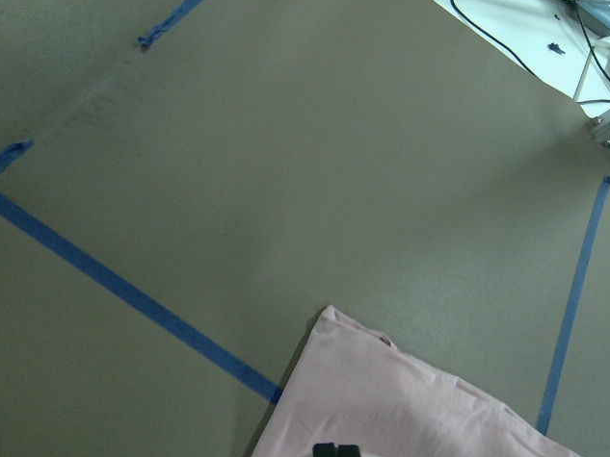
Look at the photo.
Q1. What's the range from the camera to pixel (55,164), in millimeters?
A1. I'd say 283 mm.

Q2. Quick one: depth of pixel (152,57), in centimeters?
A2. 33 cm from the camera.

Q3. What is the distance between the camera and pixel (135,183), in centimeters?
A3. Around 29 cm.

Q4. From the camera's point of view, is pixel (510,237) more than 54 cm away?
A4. No.

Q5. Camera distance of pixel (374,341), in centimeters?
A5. Depth: 31 cm.

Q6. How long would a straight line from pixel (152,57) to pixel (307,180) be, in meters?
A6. Roughly 0.15 m.

